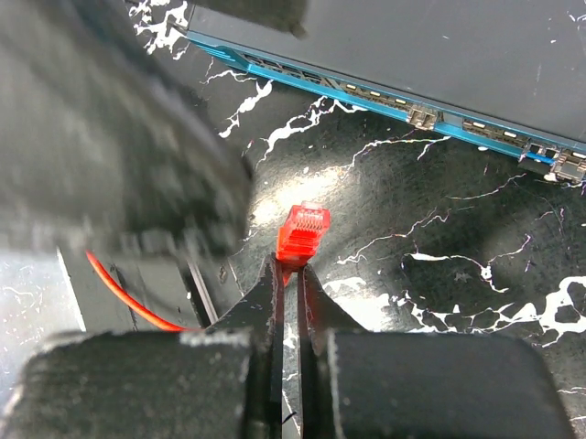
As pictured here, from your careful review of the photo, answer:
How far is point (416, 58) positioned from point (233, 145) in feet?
0.45

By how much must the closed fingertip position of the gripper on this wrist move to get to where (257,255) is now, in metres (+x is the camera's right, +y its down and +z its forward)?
(-0.025, 0.003, 0.098)

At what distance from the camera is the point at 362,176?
0.22 metres

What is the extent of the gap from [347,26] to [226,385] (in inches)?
7.26

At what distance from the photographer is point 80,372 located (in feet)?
0.10

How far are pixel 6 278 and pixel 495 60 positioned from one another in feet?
1.50

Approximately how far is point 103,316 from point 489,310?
29.3 cm

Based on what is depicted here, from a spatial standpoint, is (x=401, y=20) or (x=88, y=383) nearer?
(x=88, y=383)

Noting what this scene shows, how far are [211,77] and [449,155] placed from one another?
6.89 inches

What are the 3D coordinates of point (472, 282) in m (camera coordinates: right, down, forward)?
(0.095, 0.032, 0.193)

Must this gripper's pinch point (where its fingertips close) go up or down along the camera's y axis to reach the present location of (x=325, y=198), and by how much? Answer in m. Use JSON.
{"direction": "up", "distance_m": 0.035}

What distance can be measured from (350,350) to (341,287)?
0.19 metres

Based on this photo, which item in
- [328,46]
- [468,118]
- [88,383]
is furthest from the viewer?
[328,46]

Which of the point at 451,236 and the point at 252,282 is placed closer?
the point at 451,236

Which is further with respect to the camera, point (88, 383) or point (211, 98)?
point (211, 98)

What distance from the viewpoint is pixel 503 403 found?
1.21 inches

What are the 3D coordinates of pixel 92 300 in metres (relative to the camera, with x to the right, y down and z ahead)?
(-0.179, 0.067, 0.310)

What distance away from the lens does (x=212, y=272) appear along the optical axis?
264mm

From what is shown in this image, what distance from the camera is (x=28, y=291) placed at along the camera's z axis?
0.35 m

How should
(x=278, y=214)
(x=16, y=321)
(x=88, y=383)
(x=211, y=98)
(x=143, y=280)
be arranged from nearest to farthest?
1. (x=88, y=383)
2. (x=278, y=214)
3. (x=211, y=98)
4. (x=143, y=280)
5. (x=16, y=321)

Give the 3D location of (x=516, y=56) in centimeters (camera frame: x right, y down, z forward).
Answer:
(9.1, -6.9, 14.6)

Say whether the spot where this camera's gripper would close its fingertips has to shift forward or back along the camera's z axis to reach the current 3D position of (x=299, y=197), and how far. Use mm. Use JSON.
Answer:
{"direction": "forward", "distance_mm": 85}

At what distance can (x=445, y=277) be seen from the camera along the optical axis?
0.20 metres

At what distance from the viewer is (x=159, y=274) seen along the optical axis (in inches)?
11.05

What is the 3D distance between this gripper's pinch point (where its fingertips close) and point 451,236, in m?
0.10

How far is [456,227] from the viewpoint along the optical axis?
0.642 feet

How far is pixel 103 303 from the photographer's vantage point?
11.99 inches
